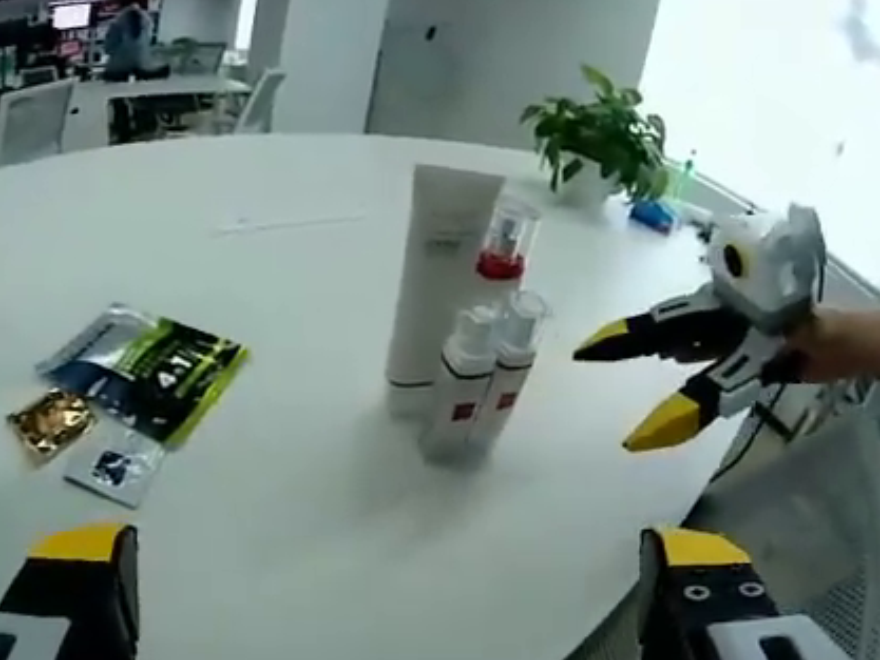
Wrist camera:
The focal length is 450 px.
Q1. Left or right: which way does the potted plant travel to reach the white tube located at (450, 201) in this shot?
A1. left

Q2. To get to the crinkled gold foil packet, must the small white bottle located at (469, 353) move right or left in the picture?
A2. left

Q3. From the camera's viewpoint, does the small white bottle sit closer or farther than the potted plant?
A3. closer

